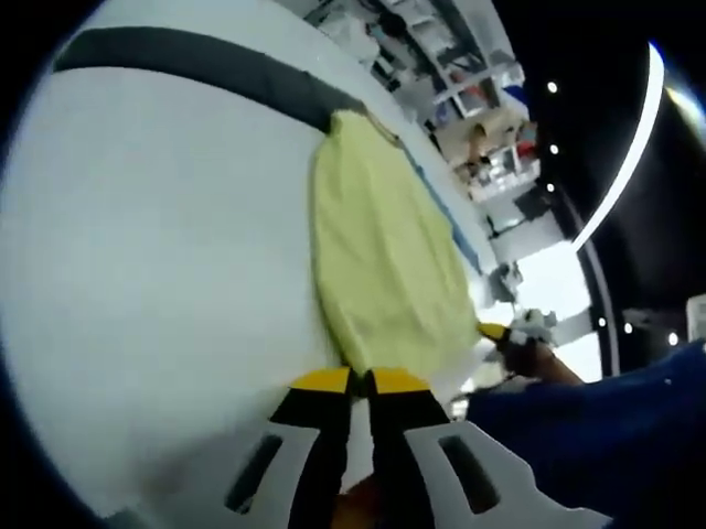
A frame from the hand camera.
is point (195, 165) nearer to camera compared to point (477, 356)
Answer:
yep
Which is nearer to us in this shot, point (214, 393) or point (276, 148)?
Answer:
point (214, 393)
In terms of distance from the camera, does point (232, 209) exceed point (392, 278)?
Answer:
nope
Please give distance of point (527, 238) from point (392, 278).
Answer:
around 546.3 centimetres
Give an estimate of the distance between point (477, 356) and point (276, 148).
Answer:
around 40.8 centimetres
